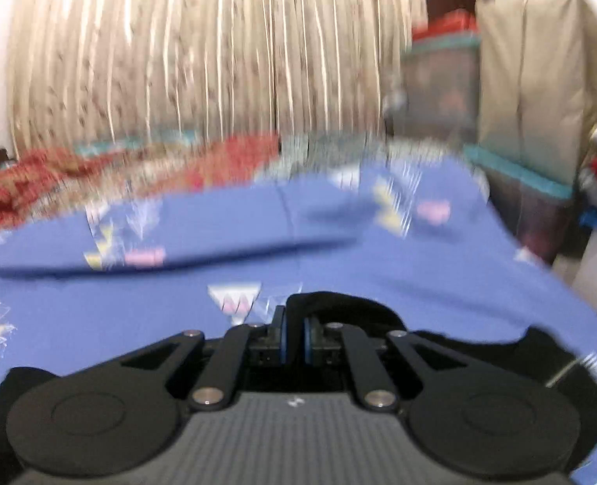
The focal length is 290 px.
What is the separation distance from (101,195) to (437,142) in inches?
39.35

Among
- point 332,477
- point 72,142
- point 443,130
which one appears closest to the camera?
point 332,477

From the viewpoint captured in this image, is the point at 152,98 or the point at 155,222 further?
the point at 152,98

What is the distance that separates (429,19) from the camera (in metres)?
1.035

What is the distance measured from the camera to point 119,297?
1.415 ft

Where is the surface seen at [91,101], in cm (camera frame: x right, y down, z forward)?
(-95.3, -65.3, 98.0)

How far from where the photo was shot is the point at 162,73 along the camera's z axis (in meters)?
1.004

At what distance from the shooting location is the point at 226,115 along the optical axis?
117.0cm

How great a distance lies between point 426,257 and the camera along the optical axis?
0.470 metres

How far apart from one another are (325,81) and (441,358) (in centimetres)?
131.0

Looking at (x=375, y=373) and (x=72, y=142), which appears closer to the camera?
(x=375, y=373)

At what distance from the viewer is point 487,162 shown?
23.39 inches

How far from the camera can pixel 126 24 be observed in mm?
851

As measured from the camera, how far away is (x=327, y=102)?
1198 mm

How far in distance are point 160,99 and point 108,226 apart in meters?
0.808

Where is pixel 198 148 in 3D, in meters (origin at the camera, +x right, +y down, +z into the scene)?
(-0.329, -0.311, 0.889)

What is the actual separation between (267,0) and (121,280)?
1.211 meters

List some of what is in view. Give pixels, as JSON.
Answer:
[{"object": "pants", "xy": [347, 309]}]
